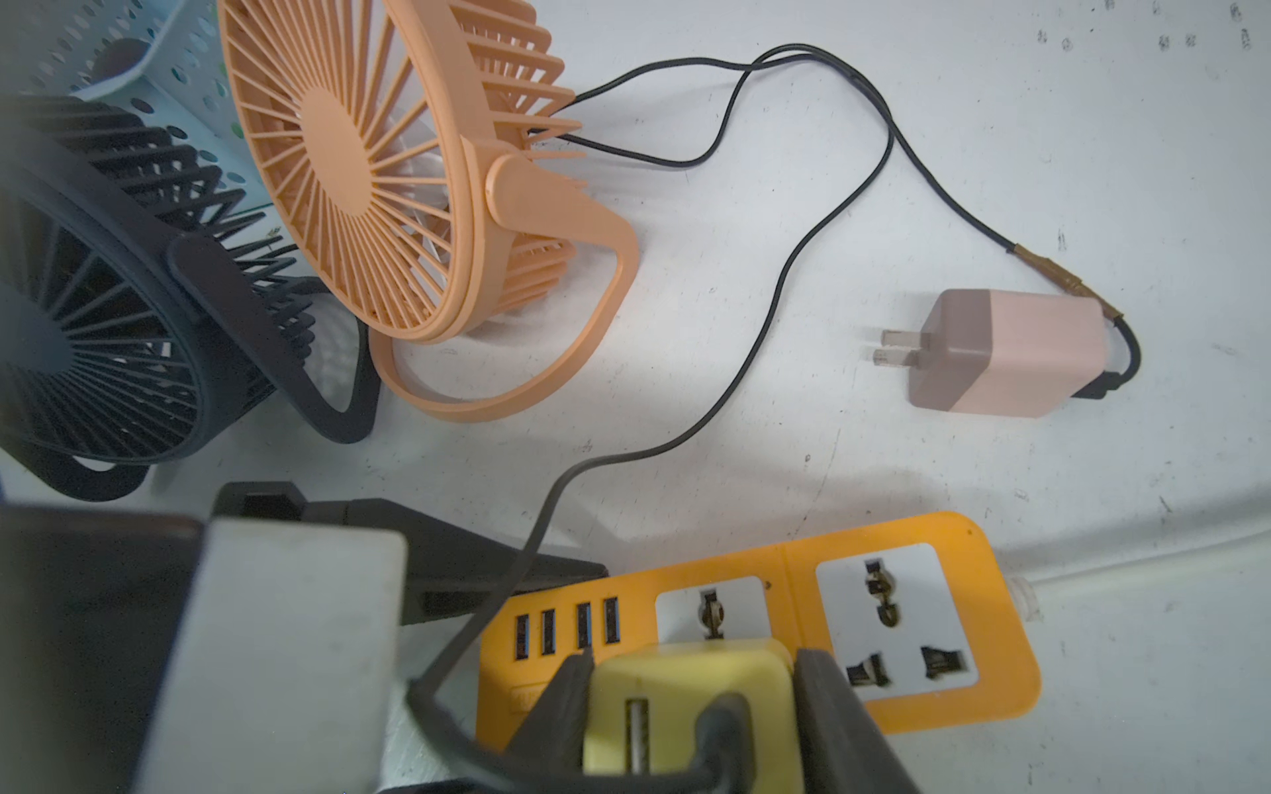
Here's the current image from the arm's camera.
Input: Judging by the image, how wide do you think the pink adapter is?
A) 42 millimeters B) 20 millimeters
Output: A
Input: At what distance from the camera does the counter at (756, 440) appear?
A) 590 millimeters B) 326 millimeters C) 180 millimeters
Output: C
